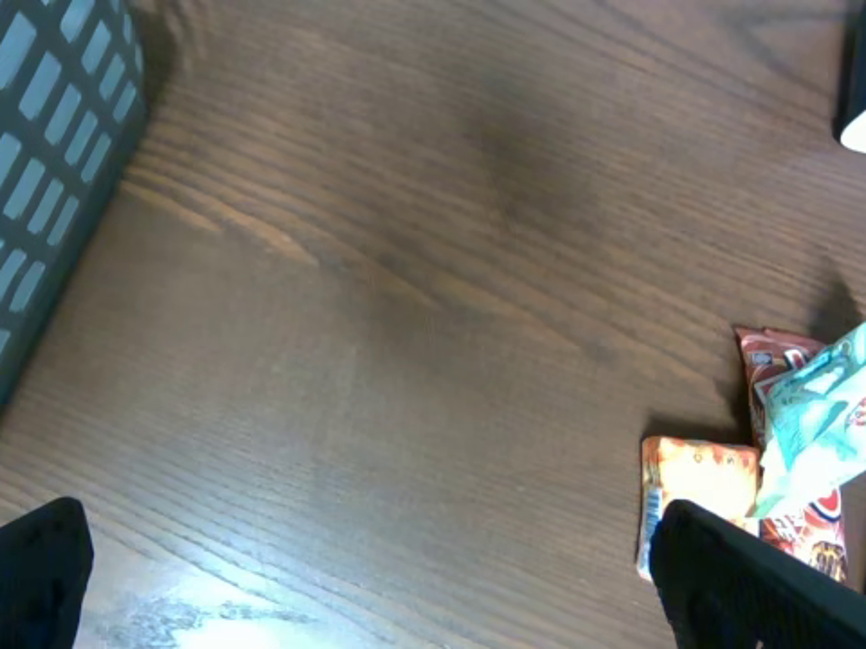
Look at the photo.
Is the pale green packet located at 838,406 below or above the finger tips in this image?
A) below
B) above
B
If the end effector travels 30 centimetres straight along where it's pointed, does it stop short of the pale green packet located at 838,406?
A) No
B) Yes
A
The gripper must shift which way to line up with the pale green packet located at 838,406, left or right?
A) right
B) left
A
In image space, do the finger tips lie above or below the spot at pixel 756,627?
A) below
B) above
B
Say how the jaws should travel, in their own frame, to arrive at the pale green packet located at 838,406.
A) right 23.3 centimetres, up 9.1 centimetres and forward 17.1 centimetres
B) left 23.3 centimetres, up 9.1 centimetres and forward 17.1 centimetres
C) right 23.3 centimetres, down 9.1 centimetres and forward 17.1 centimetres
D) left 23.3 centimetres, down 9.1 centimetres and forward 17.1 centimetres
C
